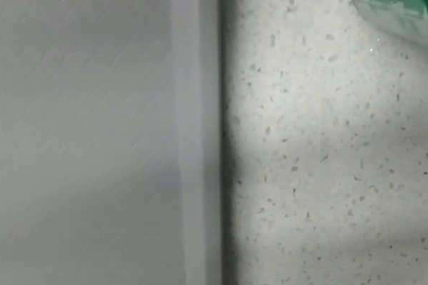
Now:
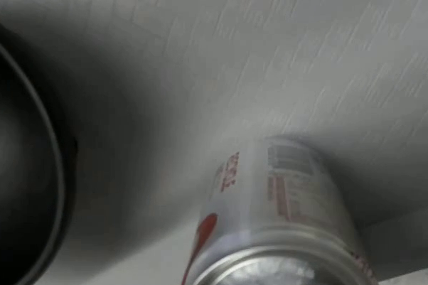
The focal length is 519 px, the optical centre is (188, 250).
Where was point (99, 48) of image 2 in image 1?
out of view
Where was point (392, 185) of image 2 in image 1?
out of view
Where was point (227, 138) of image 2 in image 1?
out of view
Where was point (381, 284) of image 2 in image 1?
out of view
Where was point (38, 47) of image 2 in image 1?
out of view
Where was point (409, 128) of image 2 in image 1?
out of view
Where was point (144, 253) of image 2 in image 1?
out of view
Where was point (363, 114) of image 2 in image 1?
out of view
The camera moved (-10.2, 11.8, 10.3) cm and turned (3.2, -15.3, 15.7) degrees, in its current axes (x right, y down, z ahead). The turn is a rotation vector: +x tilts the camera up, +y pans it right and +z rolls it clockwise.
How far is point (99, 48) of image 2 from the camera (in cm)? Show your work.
Same point in image 1: out of view, so can't triangulate
Estimated depth ≈ 21.4 cm
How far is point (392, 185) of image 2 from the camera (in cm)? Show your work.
Same point in image 1: out of view, so can't triangulate
Estimated depth ≈ 22.5 cm
